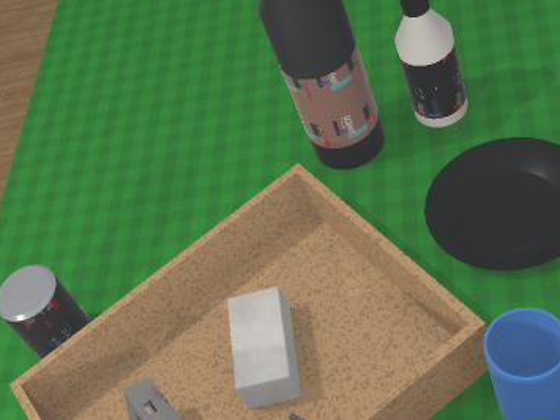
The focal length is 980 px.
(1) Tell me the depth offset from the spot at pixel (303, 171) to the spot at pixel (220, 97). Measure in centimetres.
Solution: Looks like 23.2 centimeters.
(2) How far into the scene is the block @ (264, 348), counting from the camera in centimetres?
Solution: Approximately 100.3 centimeters.
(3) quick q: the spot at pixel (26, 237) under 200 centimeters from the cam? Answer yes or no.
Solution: Yes
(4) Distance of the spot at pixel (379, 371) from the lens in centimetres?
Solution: Depth: 100.1 centimeters.
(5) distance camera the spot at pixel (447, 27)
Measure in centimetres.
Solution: It's about 109.8 centimeters away.
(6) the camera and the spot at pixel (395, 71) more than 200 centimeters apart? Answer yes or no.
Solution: No
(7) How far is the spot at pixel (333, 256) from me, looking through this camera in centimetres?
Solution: About 110.7 centimeters from the camera.
